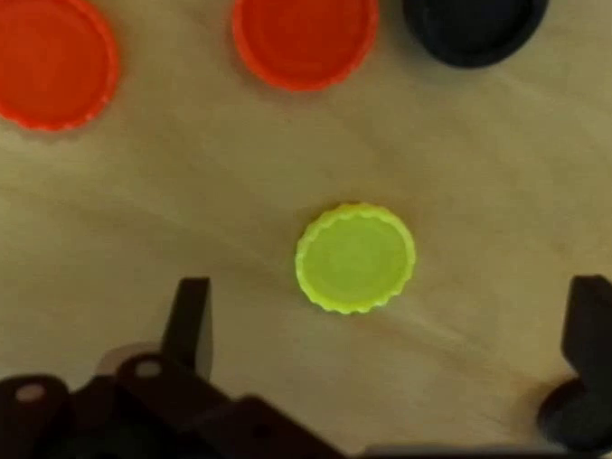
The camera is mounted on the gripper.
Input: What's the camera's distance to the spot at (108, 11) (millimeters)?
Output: Approximately 140 millimetres
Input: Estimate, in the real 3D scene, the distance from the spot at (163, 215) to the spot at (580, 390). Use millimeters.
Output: Approximately 140 millimetres
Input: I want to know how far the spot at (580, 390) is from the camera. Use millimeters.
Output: Approximately 211 millimetres
